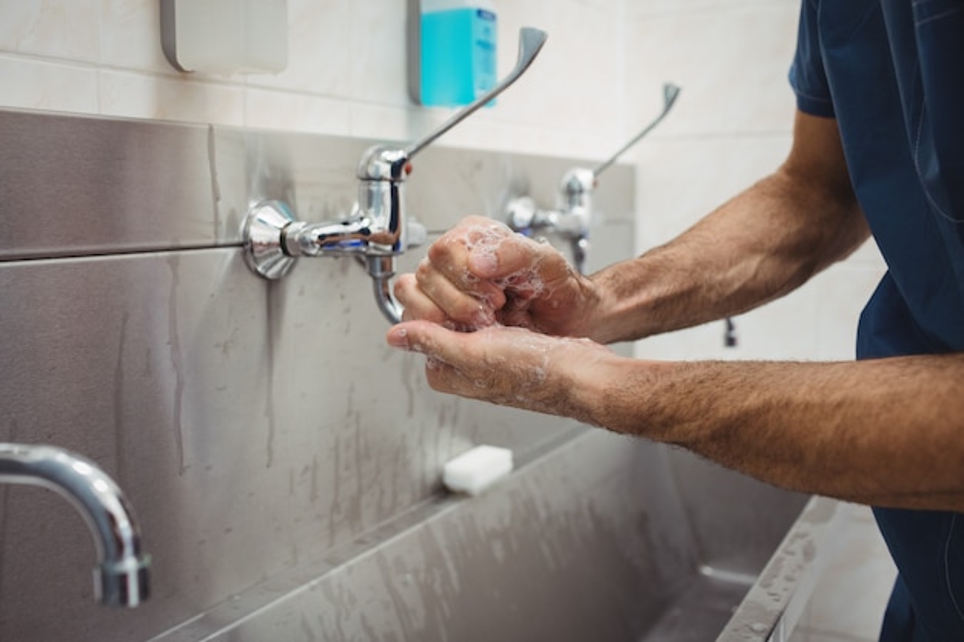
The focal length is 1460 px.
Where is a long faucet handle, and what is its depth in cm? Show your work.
Pixel: (522, 63)
Opposite edges: (408, 157), (547, 34)
Size in pixels = sqrt((547 - 408)^2 + (157 - 34)^2) = 186 px
Actual size: about 15.0 cm
Depth = focal length * actual size / size in pixels = 1460 * 15.0 / 186 = 117.7 cm
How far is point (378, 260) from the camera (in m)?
1.272
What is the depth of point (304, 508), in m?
1.306
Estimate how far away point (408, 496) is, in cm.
145.1
